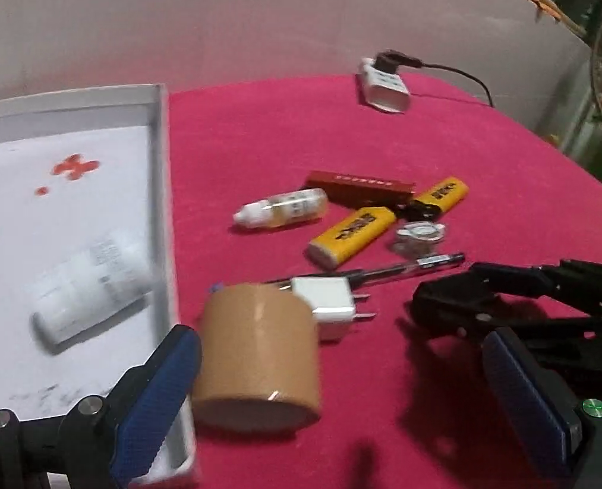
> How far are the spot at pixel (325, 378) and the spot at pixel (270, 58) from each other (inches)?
~14.8 inches
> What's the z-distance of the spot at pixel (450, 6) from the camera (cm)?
Roughly 50.9 centimeters from the viewpoint.
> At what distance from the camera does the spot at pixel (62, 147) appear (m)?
Approximately 0.259 meters.
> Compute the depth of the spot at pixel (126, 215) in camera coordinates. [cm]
Its depth is about 22.0 centimeters.
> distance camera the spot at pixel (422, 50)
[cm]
54.8 centimeters or so.
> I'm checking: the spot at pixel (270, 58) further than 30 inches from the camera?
no
